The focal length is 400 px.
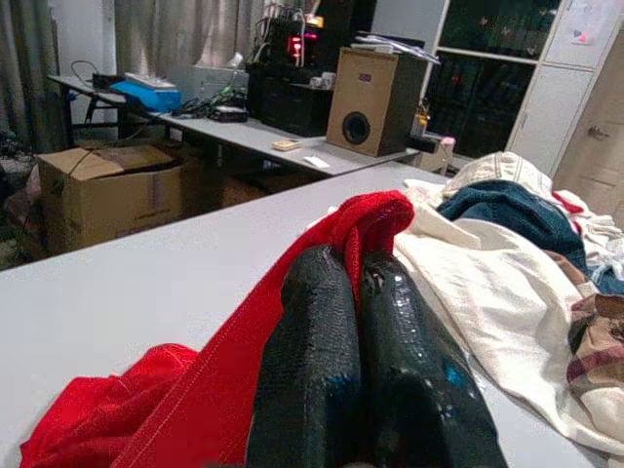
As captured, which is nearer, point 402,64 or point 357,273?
point 357,273

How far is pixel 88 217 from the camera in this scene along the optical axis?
1.118 m

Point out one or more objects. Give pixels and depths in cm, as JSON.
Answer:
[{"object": "red garment", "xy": [341, 235], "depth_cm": 8.5}]

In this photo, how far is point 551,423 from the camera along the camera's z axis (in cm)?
39.6

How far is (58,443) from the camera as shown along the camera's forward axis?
26.4 cm

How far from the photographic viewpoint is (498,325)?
46.9 centimetres

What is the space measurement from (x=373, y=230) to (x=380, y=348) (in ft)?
0.108

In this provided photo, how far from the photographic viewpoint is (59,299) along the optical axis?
43.9 cm

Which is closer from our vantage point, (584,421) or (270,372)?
(270,372)

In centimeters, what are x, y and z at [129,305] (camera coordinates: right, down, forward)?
(-21.3, 7.8, 45.1)

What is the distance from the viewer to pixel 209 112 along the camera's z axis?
138.6 centimetres

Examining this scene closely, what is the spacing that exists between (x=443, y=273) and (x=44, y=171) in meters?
1.188

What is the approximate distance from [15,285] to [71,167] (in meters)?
0.815

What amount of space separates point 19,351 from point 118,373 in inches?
3.79

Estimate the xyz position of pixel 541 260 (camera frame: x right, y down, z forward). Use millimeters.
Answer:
(296, 30, 511)

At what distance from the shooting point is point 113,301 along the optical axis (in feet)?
1.480

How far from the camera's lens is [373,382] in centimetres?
6.0

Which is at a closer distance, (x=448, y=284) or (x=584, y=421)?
(x=584, y=421)
